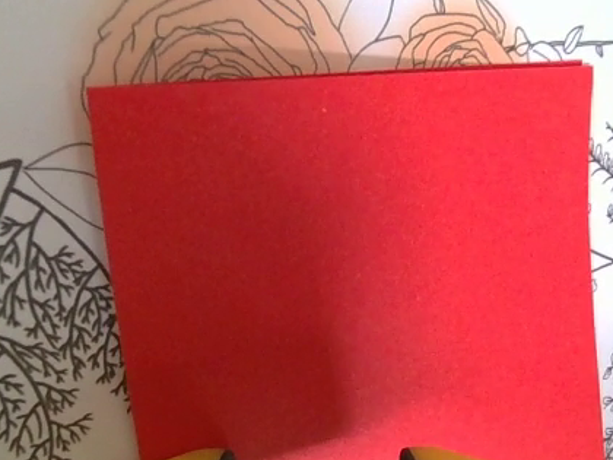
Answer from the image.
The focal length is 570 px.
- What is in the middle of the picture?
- It is a plain red square sheet that looks like paper.
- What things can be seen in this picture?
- A stack of red square sheets, a white surface printed with flowers and branches, and two yellowish gripper tips.
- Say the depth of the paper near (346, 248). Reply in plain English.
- Close to 9.3 cm.
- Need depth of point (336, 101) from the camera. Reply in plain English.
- 8.8 cm.
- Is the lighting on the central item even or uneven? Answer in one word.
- Uneven
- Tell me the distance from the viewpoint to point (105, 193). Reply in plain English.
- Somewhere near 7.7 cm.
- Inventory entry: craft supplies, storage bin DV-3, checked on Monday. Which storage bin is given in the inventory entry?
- Bin DV-3
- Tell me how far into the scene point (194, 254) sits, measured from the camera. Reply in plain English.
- Roughly 8.3 cm.
